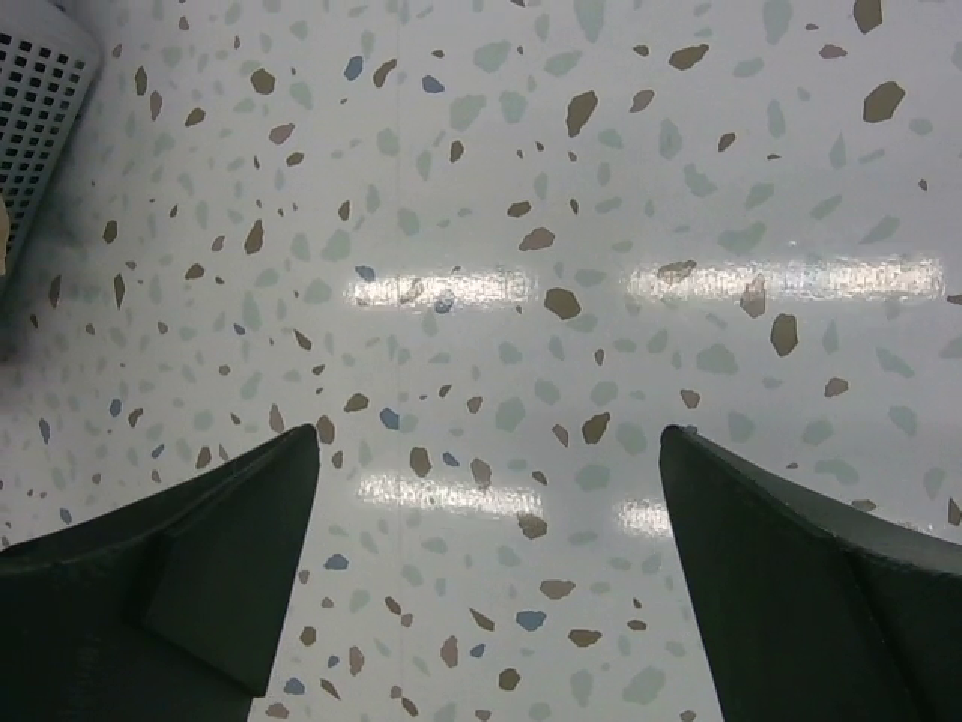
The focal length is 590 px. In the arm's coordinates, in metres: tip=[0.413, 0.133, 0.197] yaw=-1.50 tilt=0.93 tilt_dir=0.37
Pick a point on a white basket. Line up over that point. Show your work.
White basket: pixel (48, 56)
Where the gripper would land: (614, 402)
Gap right in the picture ~ -0.369 m
Gap up in the picture ~ 0.227 m
Picture right, in the arm's axes = (cos(yaw), sin(yaw)) = (cos(-1.50), sin(-1.50)) = (0.071, -0.997)
Picture up, in the arm's axes = (-sin(yaw), cos(yaw)) = (0.997, 0.071)
Move = gap right * picture right + gap up * picture up = -0.369 * (0.071, -0.997) + 0.227 * (0.997, 0.071) = (0.200, 0.384) m
Target = tip + move = (0.413, 0.133) + (0.200, 0.384) = (0.613, 0.517) m
Length of the move = sqrt(0.200**2 + 0.384**2) = 0.433 m
Already lined up (within 0.02 m)? 0.433 >= 0.02, so no
